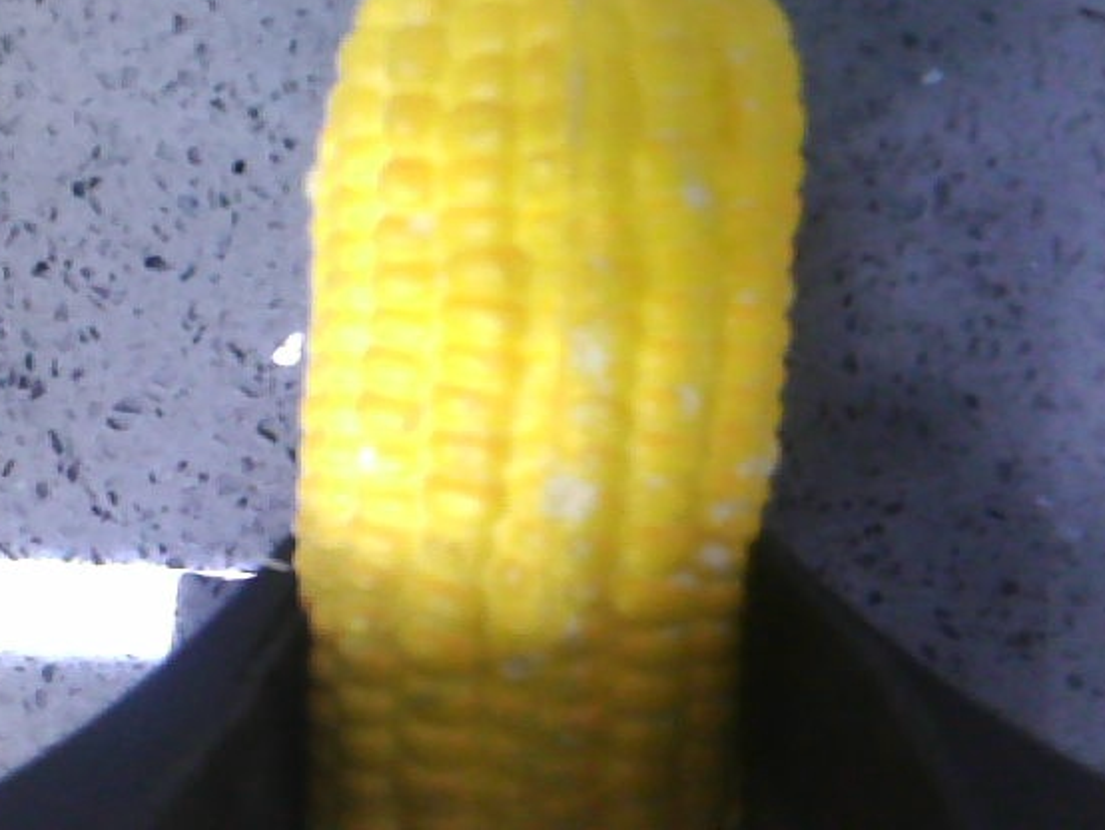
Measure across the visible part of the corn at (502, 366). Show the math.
Physical size ≈ 4.4 cm
Edge pixels: (308, 360), (782, 375)
Size in pixels = sqrt((782 - 308)^2 + (375 - 360)^2) = 474 px
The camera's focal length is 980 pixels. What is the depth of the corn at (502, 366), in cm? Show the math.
Depth = focal length * physical size / size in pixels = 980 * 4.4 / 474 = 9.1 cm
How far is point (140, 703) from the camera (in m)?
0.078
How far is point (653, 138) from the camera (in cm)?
8.4
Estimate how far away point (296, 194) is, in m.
0.134
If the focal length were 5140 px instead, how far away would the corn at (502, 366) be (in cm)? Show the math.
Depth = focal length * physical size / size in pixels = 5140 * 4.4 / 474 = 47.7 cm
